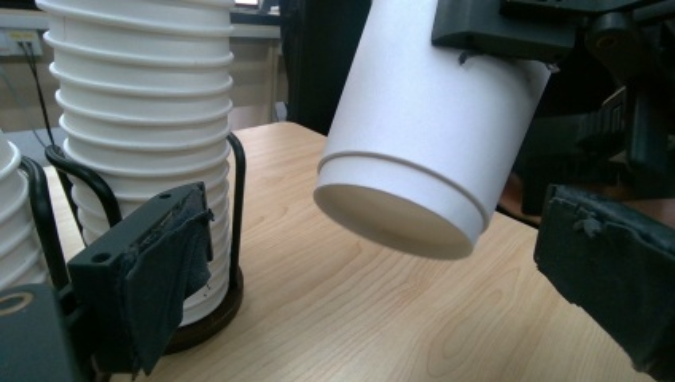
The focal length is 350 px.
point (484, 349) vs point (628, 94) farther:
Point (484, 349).
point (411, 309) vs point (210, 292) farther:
Point (411, 309).
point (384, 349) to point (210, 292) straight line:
5.1 inches.
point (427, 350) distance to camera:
9.9 inches.
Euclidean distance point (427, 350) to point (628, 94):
8.2 inches.
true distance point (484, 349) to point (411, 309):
2.4 inches.
